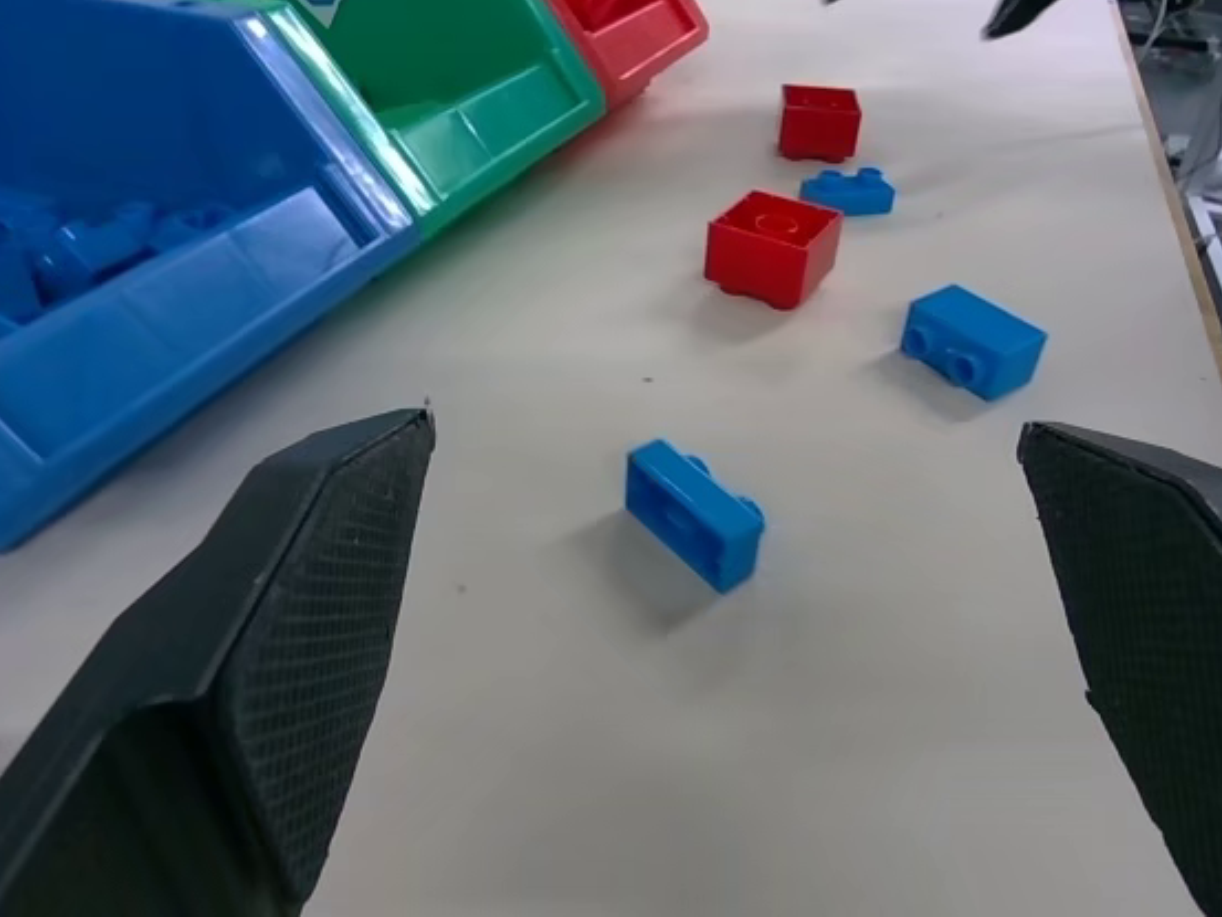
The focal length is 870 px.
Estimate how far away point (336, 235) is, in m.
0.213
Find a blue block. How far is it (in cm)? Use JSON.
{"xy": [694, 511], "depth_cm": 17.1}
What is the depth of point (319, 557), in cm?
6.9
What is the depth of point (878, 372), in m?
0.240
